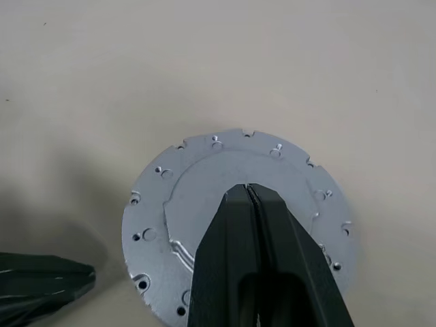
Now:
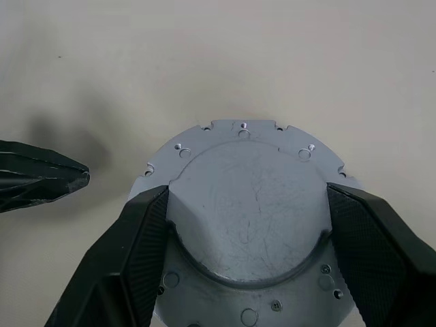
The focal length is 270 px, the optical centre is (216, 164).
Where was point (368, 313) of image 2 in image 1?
on the gripper
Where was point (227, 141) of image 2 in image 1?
moved
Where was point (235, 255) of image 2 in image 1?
out of view
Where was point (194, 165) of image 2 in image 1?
moved
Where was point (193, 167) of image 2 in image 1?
moved
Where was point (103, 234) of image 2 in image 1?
on the gripper
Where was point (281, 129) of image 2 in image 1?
moved
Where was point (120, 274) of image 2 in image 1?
on the gripper
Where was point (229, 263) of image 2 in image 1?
out of view
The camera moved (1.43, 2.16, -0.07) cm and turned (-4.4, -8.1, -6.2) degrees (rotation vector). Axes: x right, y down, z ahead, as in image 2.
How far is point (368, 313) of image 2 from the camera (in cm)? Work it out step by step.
Same point in image 1: it moves with the camera, so can't triangulate
Estimated depth ≈ 6.8 cm
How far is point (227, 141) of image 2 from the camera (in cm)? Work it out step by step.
Same point in image 1: it moved, so can't triangulate
Estimated depth ≈ 10.7 cm
